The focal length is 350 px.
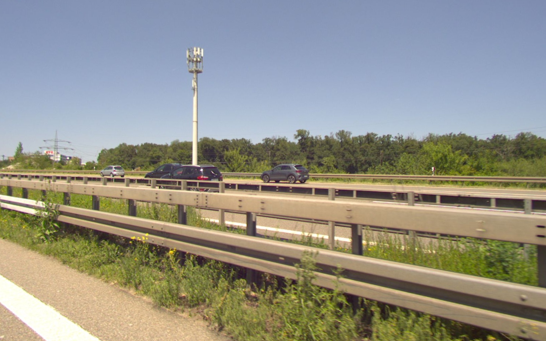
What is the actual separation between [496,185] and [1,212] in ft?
84.0

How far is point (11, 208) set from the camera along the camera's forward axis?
26.9 feet

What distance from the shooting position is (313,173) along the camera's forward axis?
88.5ft

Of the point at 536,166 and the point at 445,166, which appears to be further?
the point at 445,166

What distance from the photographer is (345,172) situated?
33662 mm

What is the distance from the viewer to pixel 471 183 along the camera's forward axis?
90.2 feet

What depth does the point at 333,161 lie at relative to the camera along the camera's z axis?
116 ft

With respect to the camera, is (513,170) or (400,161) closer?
(513,170)

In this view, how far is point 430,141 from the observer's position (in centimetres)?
3267

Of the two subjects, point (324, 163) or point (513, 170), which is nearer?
point (513, 170)

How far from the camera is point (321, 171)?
26.9 m

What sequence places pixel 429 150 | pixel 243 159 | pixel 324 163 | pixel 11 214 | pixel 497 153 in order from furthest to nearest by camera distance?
1. pixel 243 159
2. pixel 324 163
3. pixel 429 150
4. pixel 497 153
5. pixel 11 214

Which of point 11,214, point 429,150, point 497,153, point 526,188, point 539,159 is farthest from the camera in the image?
point 429,150

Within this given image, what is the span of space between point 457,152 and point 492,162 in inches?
92.5

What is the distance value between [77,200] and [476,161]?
28515 mm

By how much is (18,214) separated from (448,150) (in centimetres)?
2866

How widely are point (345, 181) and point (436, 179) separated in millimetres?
6739

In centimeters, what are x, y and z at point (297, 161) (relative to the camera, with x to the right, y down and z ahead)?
(246, -92, 3711)

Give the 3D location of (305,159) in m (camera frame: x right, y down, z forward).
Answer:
(3.29, -1.14, 36.88)

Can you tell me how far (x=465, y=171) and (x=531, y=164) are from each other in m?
4.64

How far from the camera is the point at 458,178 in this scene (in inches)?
956

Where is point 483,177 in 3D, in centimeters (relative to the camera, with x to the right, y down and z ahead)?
(1324, 44, 2347)

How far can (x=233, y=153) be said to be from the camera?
43.6 meters
